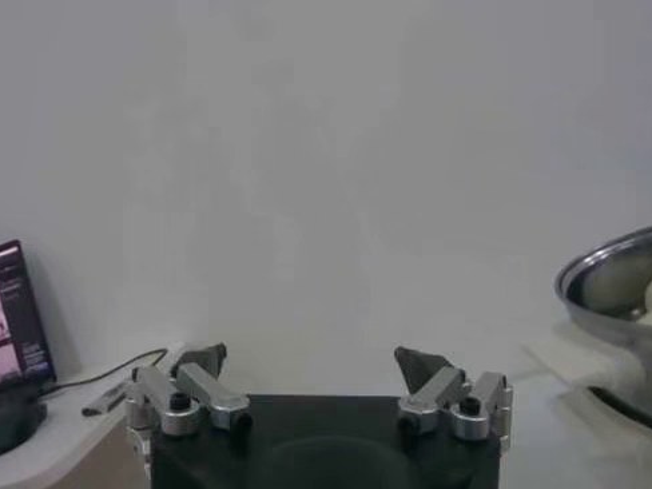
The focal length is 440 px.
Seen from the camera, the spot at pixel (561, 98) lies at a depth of 645 mm.
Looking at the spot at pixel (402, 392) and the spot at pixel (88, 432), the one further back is the spot at pixel (402, 392).
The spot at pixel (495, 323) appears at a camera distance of 682 mm.
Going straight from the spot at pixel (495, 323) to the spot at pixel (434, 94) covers 355 mm.
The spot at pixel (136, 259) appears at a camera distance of 717 mm.
